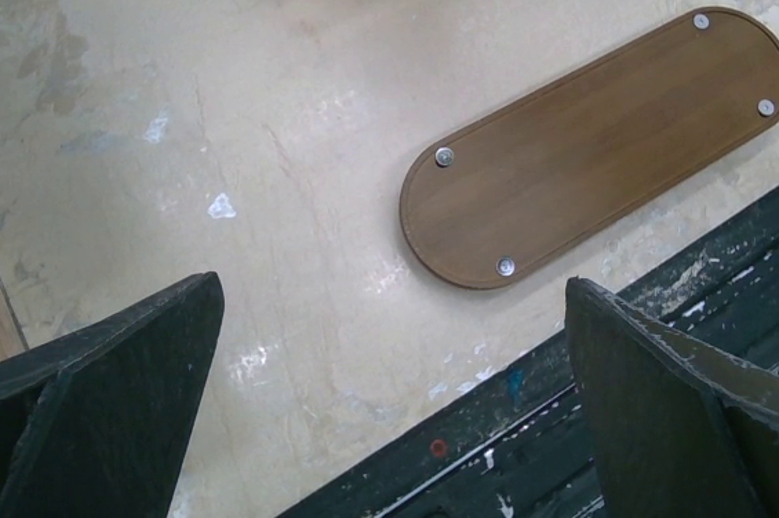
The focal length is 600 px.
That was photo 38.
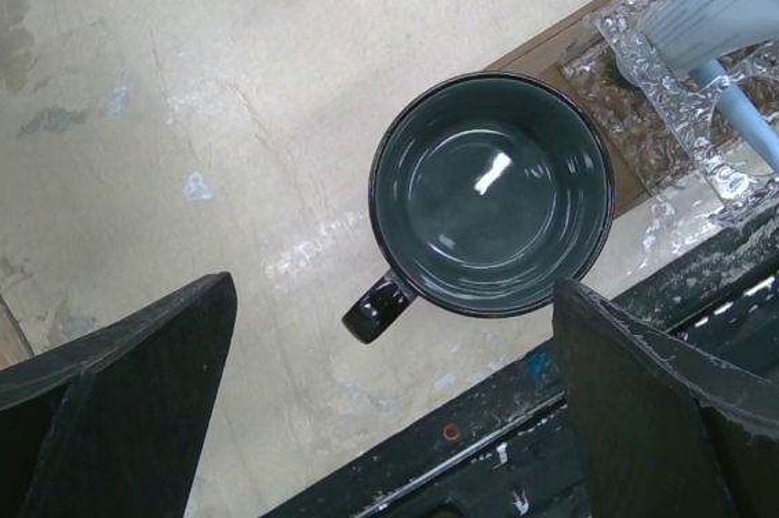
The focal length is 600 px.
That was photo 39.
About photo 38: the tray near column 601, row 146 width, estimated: 4 inches
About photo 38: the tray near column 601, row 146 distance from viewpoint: 15 inches
